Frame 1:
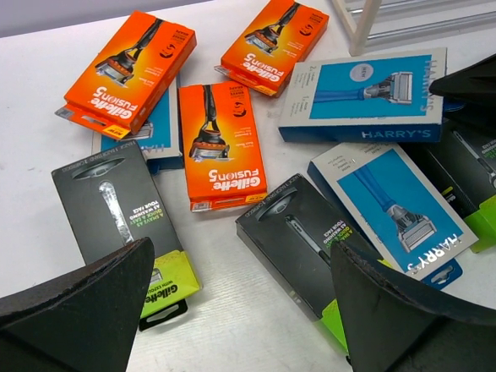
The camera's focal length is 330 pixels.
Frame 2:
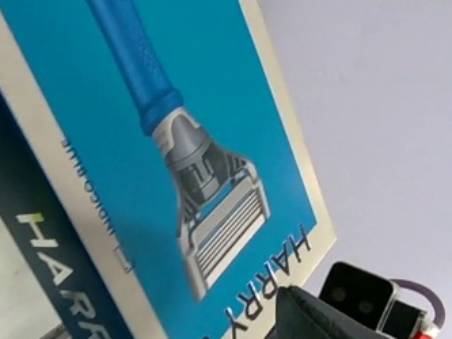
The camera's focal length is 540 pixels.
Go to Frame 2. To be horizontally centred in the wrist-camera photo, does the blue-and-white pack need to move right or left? right
